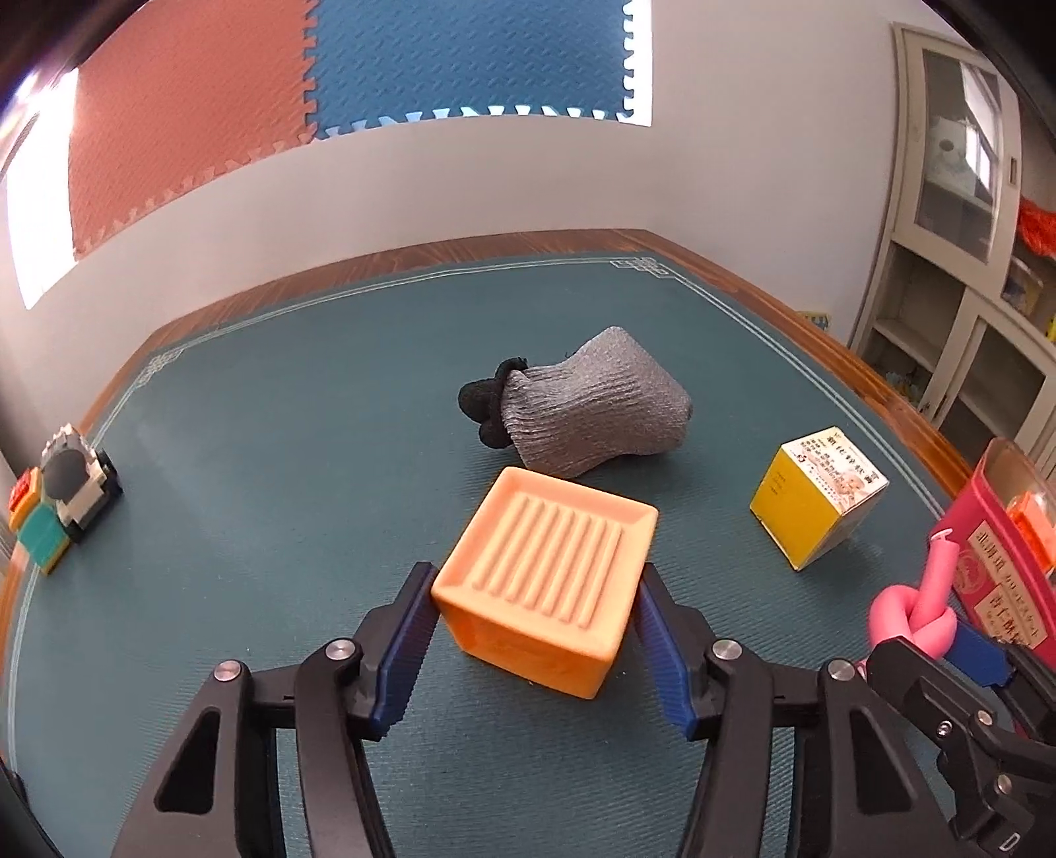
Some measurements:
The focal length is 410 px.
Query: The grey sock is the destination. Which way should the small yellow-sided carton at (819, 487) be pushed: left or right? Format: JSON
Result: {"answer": "left"}
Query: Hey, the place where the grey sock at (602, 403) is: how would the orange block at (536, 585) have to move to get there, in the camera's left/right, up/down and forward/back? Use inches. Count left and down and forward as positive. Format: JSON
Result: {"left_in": -1.2, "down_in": -2.4, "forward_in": 2.8}
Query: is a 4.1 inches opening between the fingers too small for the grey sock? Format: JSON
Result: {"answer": false}
